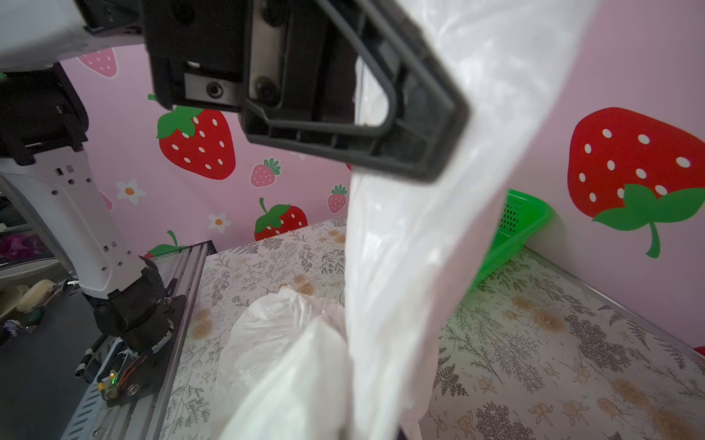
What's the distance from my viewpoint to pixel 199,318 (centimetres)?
Looks like 49.5 cm.

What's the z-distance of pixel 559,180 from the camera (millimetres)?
I'd say 482 mm.

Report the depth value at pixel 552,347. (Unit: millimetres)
Somewhere near 366 mm.

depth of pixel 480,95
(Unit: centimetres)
About 4.5 cm from the camera.

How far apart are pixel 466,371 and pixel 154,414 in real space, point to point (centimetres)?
45.3 cm or so.

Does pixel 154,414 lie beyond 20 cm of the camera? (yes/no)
Yes.

